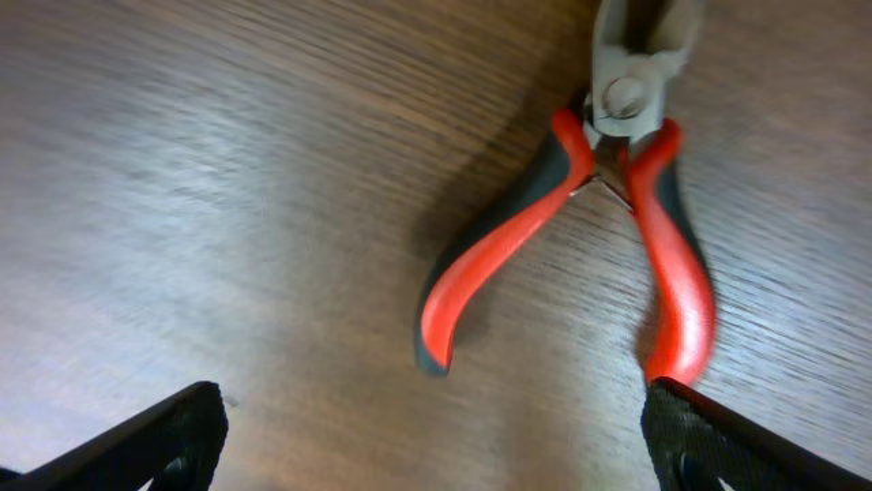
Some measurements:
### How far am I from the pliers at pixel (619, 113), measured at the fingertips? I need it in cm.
approx 6.8 cm

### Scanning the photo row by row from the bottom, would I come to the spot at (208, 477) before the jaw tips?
yes

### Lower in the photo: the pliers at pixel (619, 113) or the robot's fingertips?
the robot's fingertips

